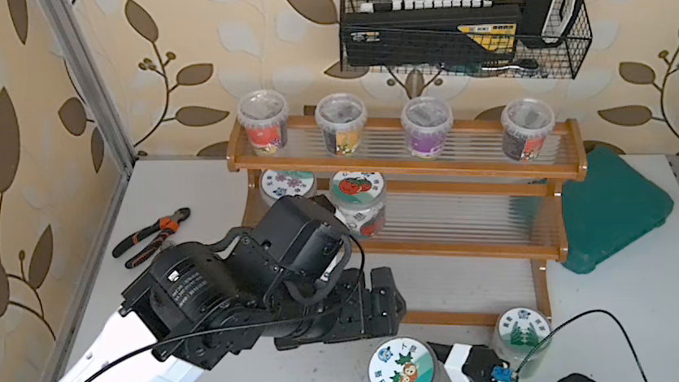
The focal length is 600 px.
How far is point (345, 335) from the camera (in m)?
0.558
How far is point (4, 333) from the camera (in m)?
0.878
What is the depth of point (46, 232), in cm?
99.9
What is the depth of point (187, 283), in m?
0.417
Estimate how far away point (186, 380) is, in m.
0.419
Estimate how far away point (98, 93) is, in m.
1.124
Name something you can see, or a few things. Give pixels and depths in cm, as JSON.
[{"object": "green plastic tool case", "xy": [607, 208], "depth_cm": 76.4}]
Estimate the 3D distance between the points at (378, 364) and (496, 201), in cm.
56.0
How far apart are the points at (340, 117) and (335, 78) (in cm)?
34.1
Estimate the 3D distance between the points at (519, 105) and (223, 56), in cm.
55.4
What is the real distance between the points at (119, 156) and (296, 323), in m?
0.886
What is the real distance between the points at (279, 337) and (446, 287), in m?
0.555
